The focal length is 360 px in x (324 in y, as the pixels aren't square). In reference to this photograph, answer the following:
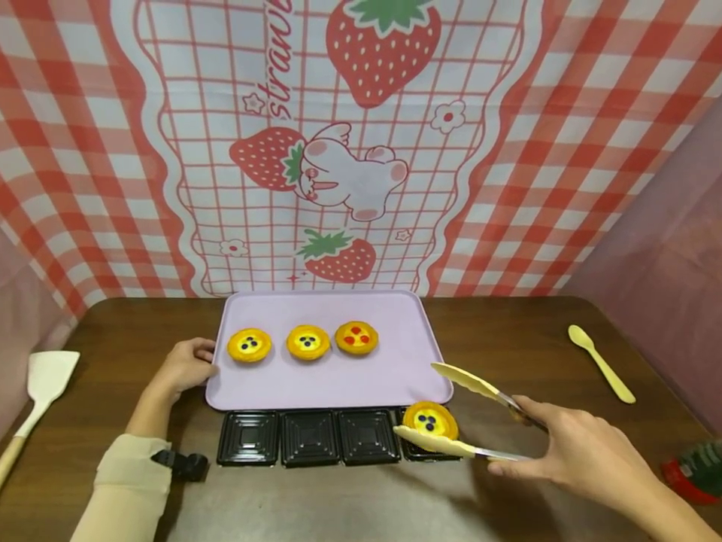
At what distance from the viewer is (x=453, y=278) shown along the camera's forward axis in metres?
0.737

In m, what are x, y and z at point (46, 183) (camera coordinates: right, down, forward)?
(-0.442, -0.138, 0.461)

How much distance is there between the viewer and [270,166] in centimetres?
49.7

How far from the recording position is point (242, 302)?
67.9 centimetres

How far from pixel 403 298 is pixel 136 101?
0.553m

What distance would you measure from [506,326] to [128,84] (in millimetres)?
718

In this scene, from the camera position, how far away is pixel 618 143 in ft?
1.871

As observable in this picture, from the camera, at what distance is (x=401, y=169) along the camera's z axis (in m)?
0.533

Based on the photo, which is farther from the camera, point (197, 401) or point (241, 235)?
point (241, 235)

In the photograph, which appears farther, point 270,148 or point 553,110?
point 553,110

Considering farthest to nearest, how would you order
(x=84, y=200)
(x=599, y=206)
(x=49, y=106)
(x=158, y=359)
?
(x=599, y=206) > (x=158, y=359) > (x=84, y=200) > (x=49, y=106)

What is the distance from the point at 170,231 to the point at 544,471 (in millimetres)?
592

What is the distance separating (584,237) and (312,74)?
1.834ft

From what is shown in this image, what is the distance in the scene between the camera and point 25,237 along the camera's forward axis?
460 millimetres

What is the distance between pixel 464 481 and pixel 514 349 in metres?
0.266

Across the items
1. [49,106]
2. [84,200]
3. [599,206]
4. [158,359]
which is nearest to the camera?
[49,106]

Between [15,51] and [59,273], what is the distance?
348 millimetres

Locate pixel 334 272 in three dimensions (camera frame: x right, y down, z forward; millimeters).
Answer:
(-51, 3, 685)

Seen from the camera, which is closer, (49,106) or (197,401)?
(49,106)

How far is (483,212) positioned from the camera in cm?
63.5

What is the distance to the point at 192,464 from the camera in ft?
1.391

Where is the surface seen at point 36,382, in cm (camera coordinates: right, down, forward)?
(-47.2, 18.1, 47.4)

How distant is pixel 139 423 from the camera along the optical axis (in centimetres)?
40.1
